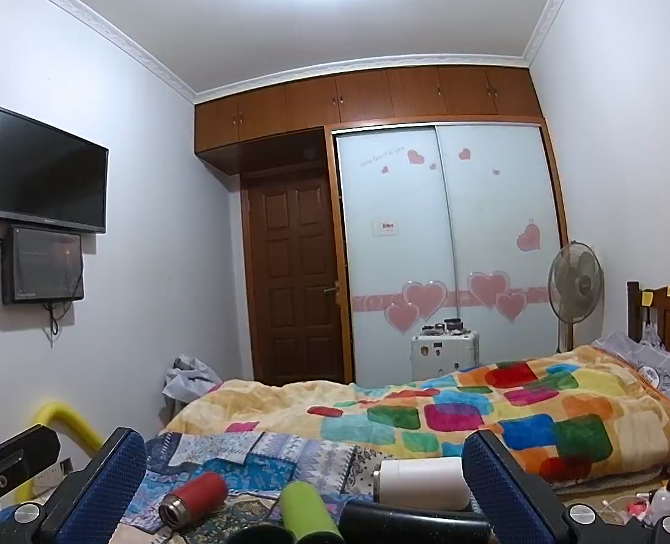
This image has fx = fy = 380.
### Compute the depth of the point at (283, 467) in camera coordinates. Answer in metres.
0.727

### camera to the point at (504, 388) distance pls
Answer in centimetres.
111.4

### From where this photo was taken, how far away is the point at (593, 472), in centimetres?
65.7

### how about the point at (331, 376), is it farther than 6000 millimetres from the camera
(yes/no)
No

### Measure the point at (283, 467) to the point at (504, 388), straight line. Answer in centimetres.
77.5

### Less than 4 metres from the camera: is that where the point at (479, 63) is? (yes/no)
Yes

